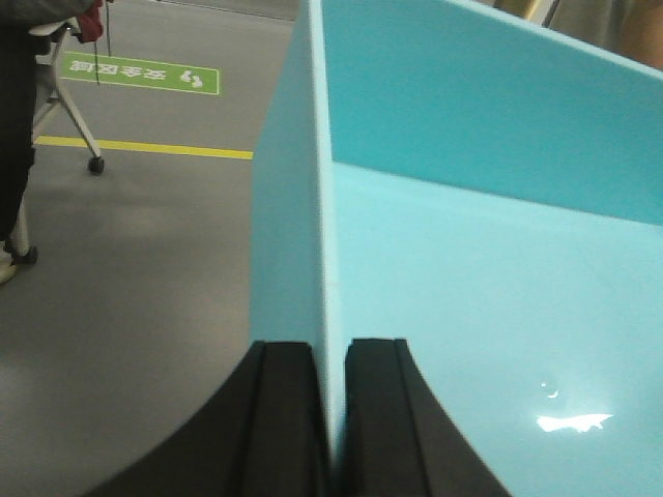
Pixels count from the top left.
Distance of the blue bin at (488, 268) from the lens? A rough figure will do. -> 27 cm
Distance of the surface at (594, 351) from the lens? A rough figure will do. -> 27 cm
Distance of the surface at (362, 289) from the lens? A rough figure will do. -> 24 cm
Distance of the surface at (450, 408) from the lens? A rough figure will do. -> 23 cm
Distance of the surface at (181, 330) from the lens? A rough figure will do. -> 147 cm
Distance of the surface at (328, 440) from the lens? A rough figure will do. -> 9 cm
